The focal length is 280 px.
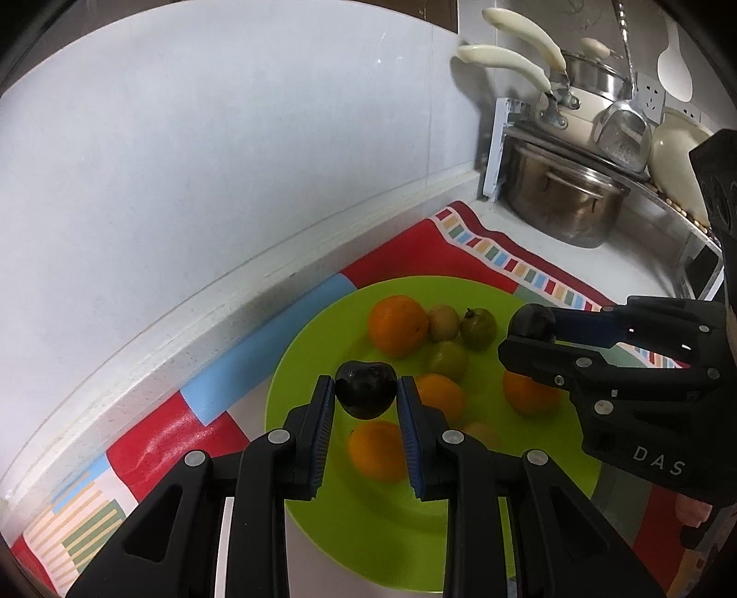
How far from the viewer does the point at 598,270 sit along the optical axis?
270 mm

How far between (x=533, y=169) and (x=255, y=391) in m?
0.387

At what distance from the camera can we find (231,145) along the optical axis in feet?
0.424

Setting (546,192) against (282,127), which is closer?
(282,127)

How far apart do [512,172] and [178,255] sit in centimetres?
40.3

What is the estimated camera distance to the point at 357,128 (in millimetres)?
188

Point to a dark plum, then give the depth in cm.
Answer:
[365, 389], 11.3 cm

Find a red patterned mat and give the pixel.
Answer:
(406,258)

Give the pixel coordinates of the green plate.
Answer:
(318, 368)

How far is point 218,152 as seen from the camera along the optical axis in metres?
0.126

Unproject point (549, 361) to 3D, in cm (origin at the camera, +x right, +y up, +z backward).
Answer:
(7.7, -2.1, -10.0)

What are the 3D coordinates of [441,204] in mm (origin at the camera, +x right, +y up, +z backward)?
(89, 125, -307)

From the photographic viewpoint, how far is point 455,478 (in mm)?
63

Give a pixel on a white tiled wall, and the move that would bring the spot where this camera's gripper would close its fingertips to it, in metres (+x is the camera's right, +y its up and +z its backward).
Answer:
[231,138], offset (-0.076, 0.134, 0.004)

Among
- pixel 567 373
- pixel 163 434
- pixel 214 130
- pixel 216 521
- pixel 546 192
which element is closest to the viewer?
pixel 216 521

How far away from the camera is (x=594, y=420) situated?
0.199 ft

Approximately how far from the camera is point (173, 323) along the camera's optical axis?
0.154 meters

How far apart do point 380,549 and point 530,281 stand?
26.4 cm

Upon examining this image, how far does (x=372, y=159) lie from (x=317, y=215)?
2.79 inches

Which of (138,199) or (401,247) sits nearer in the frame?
(138,199)

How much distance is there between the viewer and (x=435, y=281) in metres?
0.223
